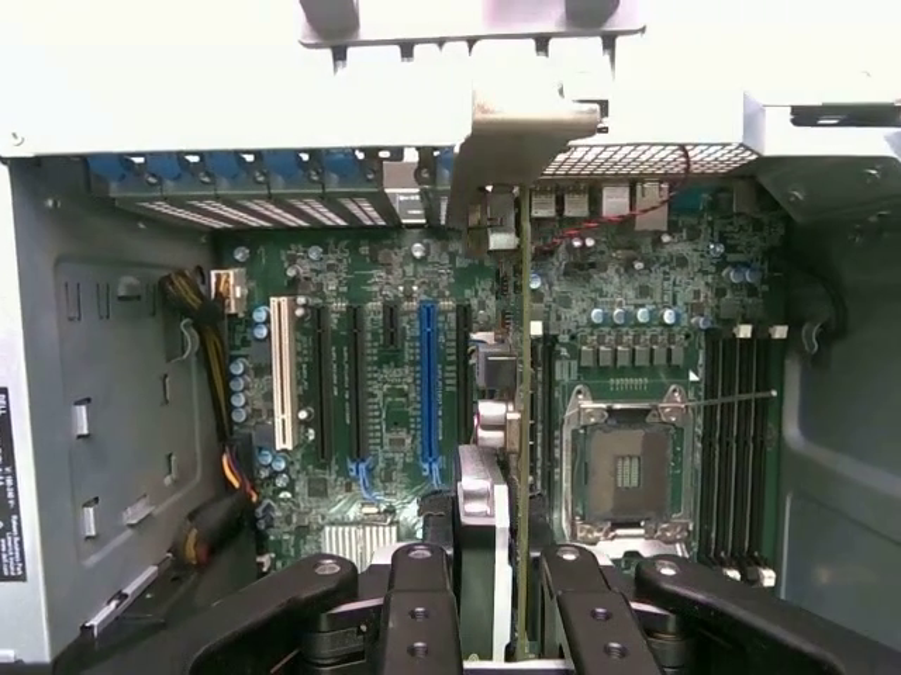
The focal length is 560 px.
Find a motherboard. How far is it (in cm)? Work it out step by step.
Position in the image: (376, 336)
Opposite edges: (230, 379), (779, 373)
Span in pixels = sqrt((779 - 230)^2 + (379 - 373)^2) = 549 px
True span ≈ 31.3 cm
Distance = focal length * true span / span in pixels = 560 * 31.3 / 549 = 31.9 cm
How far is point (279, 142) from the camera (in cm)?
16.2
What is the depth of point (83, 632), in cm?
19.6
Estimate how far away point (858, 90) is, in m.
0.178
